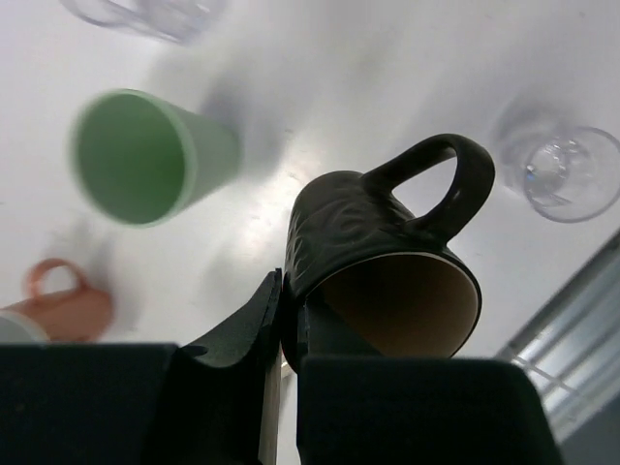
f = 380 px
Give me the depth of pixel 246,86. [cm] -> 34.0 centimetres
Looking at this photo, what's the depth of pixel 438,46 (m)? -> 0.307 metres
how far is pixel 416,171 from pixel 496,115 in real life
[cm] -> 22.1 centimetres
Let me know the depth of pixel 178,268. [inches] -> 15.5 inches
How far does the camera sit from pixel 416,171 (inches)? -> 5.5 inches
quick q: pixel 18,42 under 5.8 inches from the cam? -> No
